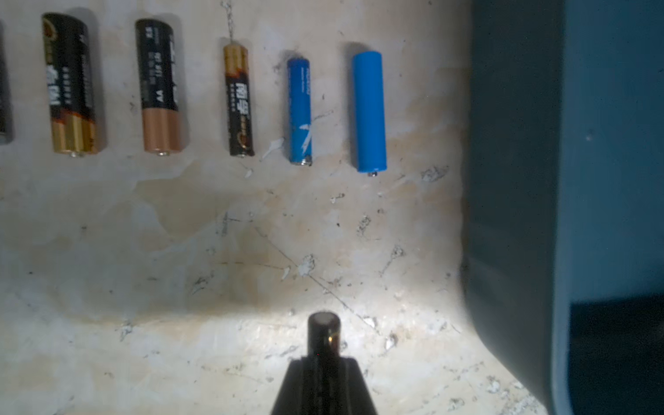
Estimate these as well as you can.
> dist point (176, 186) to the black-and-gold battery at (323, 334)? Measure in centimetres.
9.2 cm
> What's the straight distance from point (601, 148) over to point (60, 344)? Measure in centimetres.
28.0 cm
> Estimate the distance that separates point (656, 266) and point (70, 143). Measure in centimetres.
29.5 cm
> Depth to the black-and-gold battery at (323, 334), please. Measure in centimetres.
8.9 cm
